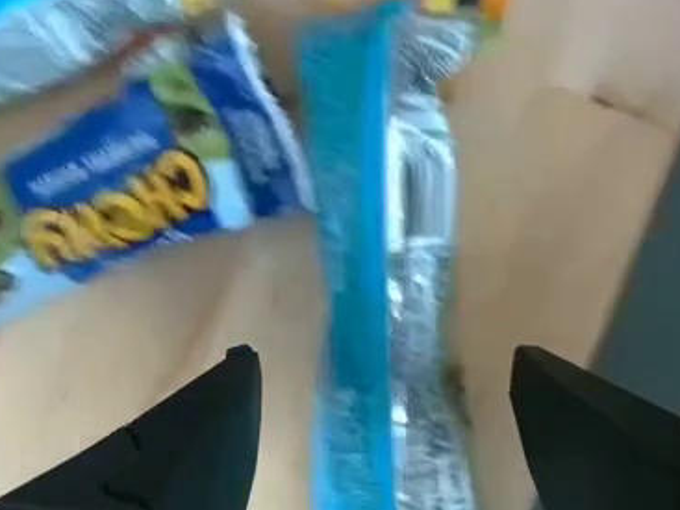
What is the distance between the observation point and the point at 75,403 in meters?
0.129

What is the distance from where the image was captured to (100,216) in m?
0.108

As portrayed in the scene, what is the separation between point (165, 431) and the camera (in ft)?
0.233

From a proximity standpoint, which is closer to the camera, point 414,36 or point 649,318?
point 414,36

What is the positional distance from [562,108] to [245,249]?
0.235 feet

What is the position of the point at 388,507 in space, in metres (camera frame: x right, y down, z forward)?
(0.009, 0.046, 0.109)

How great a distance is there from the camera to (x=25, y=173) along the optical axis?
0.350ft

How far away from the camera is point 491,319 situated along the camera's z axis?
12.8cm

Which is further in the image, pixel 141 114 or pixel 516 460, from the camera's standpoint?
pixel 516 460

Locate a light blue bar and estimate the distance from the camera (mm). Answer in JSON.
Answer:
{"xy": [375, 299], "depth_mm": 102}

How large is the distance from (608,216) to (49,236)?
0.109m

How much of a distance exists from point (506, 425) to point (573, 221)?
0.150 feet

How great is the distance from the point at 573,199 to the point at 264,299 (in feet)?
0.223

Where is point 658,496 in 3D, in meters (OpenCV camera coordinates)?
(0.036, 0.027, 0.066)

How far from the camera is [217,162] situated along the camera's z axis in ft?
0.366

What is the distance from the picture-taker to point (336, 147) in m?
0.103

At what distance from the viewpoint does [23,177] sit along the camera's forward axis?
10.7cm
